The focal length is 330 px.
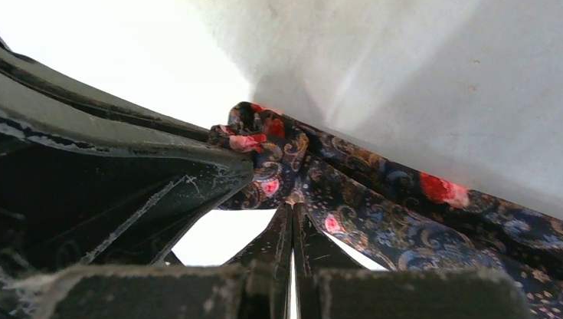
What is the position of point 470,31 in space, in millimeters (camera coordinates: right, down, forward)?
(60, -41, 103)

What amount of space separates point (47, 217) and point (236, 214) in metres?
0.124

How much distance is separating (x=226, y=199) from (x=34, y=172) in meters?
0.067

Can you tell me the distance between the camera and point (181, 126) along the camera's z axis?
0.116 metres

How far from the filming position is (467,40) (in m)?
0.104

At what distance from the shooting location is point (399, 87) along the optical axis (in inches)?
4.80

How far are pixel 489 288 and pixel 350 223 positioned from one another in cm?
10.9

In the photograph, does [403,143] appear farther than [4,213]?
Yes

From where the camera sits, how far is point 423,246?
0.396 ft

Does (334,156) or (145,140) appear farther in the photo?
(334,156)

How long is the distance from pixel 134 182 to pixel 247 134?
57mm

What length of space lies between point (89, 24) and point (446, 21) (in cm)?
24.2

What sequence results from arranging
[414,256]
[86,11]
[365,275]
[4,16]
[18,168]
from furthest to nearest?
[4,16], [86,11], [414,256], [18,168], [365,275]

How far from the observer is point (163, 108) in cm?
21.7

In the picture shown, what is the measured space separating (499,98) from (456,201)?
0.037m

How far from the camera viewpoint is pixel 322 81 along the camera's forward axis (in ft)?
0.464

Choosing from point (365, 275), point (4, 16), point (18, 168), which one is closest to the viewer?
point (365, 275)

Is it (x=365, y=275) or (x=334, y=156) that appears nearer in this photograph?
(x=365, y=275)

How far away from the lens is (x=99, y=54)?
0.247 meters

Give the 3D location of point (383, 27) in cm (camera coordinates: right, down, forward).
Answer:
(3.7, -4.8, 12.0)

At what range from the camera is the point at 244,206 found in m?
0.149

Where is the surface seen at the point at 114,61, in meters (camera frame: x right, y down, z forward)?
(-0.118, -0.069, 0.238)

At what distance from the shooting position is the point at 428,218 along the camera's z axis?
0.392 ft
